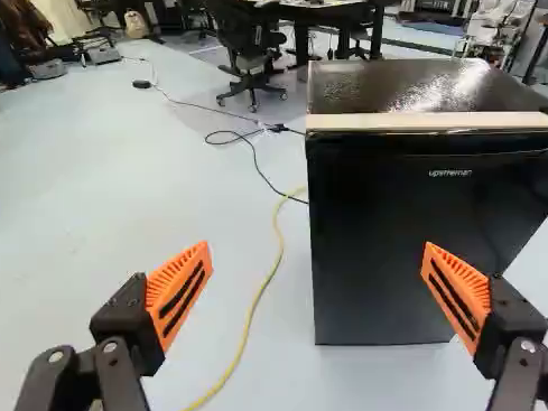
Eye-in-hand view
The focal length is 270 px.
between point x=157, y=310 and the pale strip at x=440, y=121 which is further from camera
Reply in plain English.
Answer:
Comparing how far point x=157, y=310 and the pale strip at x=440, y=121 are from the camera, the farther is the pale strip at x=440, y=121.
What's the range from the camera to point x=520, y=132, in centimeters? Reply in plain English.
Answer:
The distance from the camera to point x=520, y=132 is 34.6 cm.
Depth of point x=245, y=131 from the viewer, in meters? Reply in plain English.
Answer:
Point x=245, y=131 appears at a camera distance of 2.111 m.
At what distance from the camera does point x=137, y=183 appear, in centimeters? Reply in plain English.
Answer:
The camera is separated from point x=137, y=183 by 173.8 cm.
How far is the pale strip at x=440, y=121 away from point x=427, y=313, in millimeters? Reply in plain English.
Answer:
Point x=427, y=313 lies at a distance from the pale strip at x=440, y=121 of about 571 mm.
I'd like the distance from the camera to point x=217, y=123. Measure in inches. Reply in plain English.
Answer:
In this image, the depth of point x=217, y=123 is roughly 88.8 in.
